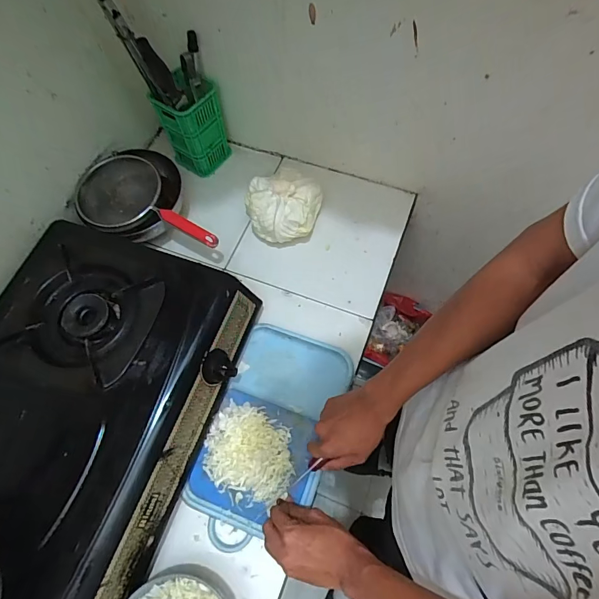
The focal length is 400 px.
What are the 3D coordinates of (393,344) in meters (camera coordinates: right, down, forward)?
(0.293, 0.140, 1.225)

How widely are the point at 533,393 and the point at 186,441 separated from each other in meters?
0.46

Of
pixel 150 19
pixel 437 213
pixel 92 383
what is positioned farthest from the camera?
pixel 437 213

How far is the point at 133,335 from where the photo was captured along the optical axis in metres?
0.60

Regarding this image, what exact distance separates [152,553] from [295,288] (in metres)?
0.47

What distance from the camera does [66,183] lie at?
0.73 meters

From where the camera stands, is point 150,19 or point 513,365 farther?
point 150,19

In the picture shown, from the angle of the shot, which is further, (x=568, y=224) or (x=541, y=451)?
(x=568, y=224)

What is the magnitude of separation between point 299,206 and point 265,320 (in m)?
0.22

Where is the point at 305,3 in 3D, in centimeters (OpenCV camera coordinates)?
(0.8, -44.1, 58.9)

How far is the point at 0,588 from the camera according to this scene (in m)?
0.46

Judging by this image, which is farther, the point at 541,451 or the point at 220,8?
the point at 220,8

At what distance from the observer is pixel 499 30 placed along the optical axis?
511mm

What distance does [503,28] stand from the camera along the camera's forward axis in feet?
1.67

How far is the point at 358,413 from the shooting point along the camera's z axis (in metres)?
0.52

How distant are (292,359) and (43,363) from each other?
0.38 metres

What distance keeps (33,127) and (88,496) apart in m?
0.57

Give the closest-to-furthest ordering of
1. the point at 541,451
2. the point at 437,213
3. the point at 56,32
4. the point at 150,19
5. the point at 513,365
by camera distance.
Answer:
the point at 541,451 → the point at 513,365 → the point at 56,32 → the point at 150,19 → the point at 437,213

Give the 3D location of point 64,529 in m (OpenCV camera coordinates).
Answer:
(-0.299, 0.292, 0.502)

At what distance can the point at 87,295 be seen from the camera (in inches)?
24.66

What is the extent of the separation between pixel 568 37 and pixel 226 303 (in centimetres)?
57.6

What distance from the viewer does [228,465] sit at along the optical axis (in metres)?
0.59

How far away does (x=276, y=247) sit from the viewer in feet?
2.57
